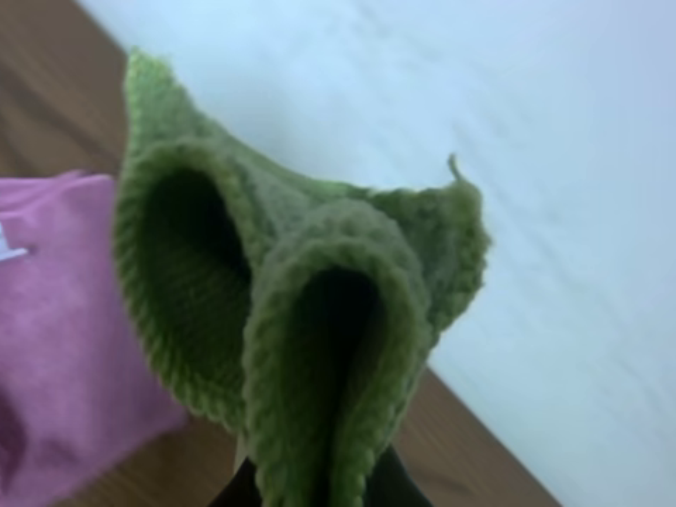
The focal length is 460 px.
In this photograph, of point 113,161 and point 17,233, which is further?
point 113,161

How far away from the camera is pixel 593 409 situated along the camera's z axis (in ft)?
1.410

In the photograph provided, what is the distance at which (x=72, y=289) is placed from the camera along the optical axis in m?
0.221

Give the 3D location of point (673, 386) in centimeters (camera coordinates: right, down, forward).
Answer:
(28.5, 11.3, 39.6)

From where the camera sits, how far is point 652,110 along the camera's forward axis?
0.294 meters

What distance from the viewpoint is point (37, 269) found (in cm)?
22.2

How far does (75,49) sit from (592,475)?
1.979ft

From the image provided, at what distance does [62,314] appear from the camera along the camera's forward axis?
0.710 ft

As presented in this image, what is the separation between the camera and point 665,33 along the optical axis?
10.74 inches

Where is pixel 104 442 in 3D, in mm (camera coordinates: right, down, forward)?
(-109, 88, 207)

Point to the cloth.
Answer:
(290, 297)

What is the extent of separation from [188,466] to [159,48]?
0.294 m

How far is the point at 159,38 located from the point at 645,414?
1.703 feet

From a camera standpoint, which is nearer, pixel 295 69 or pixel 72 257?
pixel 72 257

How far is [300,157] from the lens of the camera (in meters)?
0.360

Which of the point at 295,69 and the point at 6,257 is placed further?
the point at 295,69

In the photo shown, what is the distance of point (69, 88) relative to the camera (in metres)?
0.294

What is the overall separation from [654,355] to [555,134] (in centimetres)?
21.3
